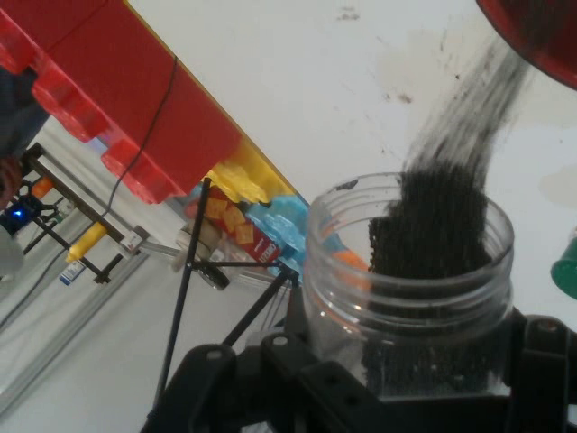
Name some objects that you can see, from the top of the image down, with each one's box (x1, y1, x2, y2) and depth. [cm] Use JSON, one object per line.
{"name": "red toy brick", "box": [0, 0, 106, 73], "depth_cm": 78.5}
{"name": "red cracker box", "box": [205, 188, 281, 263], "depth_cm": 113.1}
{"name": "yellow bottle", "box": [67, 222, 107, 263], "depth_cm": 204.4}

